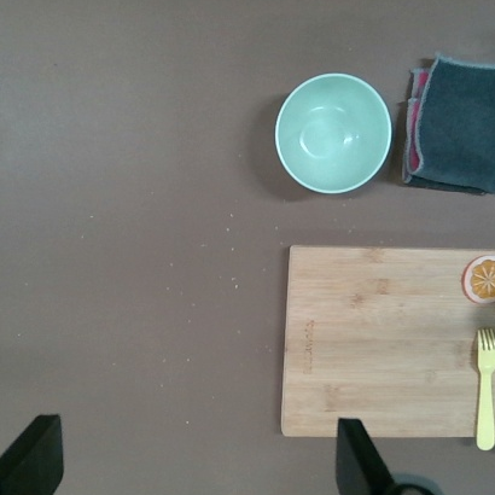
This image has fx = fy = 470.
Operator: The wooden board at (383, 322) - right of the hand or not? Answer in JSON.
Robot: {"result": true}
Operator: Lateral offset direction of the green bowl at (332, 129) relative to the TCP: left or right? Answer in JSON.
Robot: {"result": "right"}
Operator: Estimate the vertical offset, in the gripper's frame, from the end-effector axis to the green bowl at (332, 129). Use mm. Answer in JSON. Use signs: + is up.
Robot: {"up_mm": 161}
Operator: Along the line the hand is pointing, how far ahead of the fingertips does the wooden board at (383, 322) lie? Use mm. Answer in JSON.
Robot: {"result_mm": 387}
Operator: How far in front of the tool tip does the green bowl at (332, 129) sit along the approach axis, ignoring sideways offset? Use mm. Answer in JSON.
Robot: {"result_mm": 374}
